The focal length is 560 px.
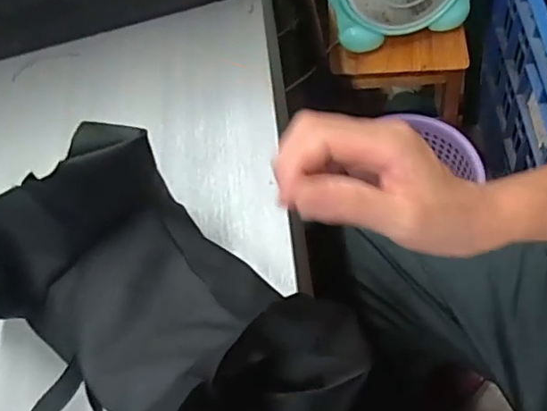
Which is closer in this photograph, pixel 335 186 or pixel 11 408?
pixel 335 186

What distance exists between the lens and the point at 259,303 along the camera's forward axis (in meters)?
0.354

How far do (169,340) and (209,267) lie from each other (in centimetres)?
6.2

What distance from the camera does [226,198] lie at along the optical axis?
0.445 meters

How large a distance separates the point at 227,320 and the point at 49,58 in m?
0.345

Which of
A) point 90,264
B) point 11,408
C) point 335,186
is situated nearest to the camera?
point 335,186

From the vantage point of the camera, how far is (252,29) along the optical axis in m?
0.528

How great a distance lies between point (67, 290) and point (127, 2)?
28.2 cm

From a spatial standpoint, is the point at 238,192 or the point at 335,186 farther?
the point at 238,192

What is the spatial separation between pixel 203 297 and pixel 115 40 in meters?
0.306

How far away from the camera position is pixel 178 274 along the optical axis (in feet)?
1.148

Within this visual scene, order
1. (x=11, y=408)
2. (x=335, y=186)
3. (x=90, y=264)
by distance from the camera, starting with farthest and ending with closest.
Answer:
1. (x=11, y=408)
2. (x=90, y=264)
3. (x=335, y=186)

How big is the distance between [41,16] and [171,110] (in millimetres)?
136

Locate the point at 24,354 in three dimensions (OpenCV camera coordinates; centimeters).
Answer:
(-16.3, 10.0, 42.1)

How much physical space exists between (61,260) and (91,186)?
0.049 m

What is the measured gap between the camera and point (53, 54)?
1.816 ft

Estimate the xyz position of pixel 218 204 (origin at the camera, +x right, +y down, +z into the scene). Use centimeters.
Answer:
(-3.8, -0.2, 44.4)

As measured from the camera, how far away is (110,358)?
311 mm

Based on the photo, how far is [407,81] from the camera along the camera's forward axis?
0.880 meters

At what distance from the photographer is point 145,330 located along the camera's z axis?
0.322 m

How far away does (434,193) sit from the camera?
295 millimetres

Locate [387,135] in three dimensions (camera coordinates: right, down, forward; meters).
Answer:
(0.064, -0.038, 0.295)

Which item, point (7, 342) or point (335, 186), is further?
point (7, 342)
